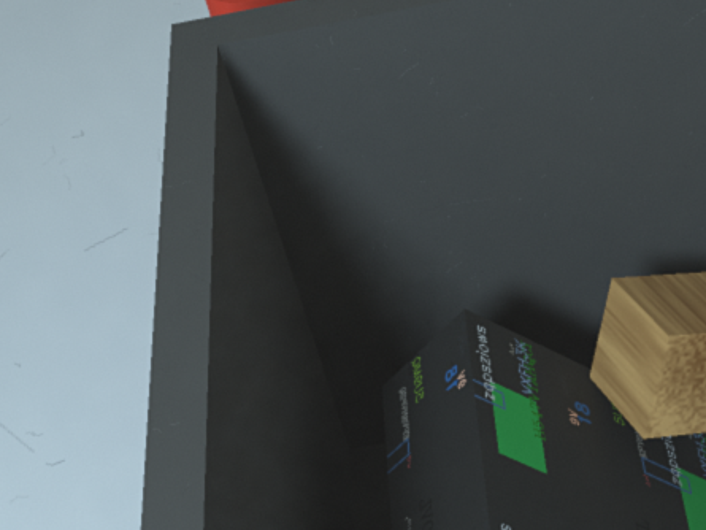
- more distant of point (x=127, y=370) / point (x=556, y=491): Point (x=127, y=370).
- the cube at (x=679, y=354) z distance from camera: 430 millimeters.
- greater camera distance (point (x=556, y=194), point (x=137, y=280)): Point (x=137, y=280).
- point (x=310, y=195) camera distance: 470 millimeters.
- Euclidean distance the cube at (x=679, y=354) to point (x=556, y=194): 66 millimeters.
